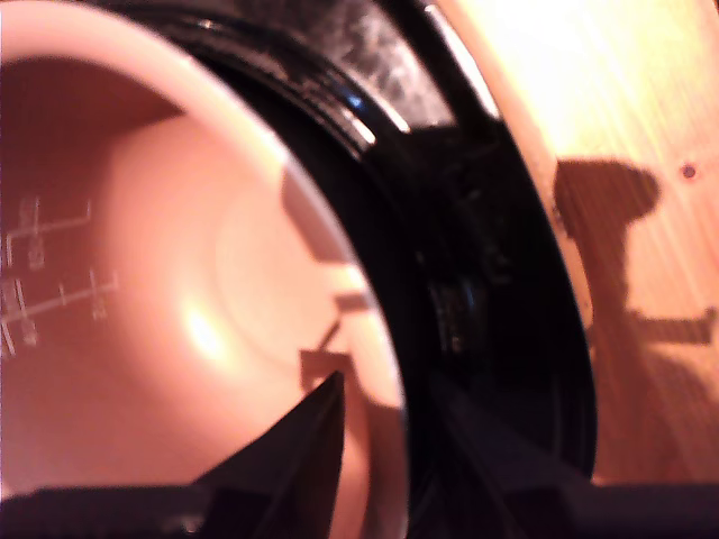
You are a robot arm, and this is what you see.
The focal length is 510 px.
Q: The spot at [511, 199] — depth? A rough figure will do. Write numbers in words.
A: Twelve centimetres.
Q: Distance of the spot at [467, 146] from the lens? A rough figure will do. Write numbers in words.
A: Thirteen centimetres.
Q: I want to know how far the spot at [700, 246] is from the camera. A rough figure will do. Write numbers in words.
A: Twenty-eight centimetres.
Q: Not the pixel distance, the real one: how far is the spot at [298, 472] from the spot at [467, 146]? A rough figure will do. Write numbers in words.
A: Eight centimetres.
